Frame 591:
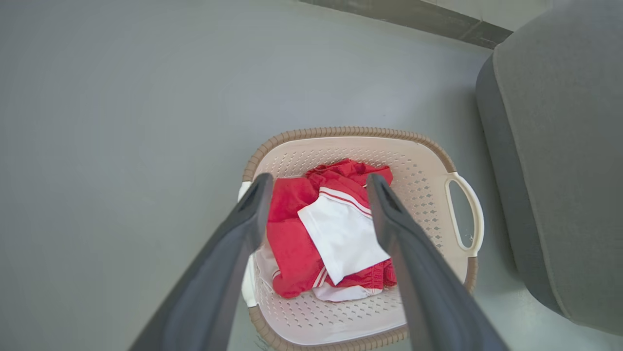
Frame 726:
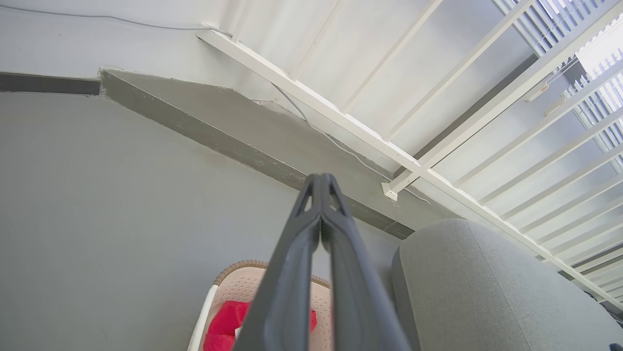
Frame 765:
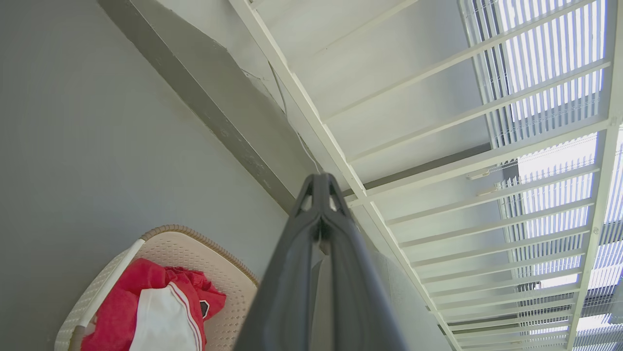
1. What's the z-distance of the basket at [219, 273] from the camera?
18.4 inches.
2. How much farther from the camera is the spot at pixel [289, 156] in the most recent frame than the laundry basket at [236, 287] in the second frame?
19.4 inches.
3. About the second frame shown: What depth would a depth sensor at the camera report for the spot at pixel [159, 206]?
20.2 inches.
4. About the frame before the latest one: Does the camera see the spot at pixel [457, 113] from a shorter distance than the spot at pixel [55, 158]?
No.
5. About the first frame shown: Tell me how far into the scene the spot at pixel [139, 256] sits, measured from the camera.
12.1 inches.
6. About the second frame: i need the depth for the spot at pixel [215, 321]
16.0 inches.
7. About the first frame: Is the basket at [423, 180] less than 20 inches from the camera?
Yes.
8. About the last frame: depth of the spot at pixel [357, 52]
34.3 inches.
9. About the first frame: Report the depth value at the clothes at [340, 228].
13.1 inches.
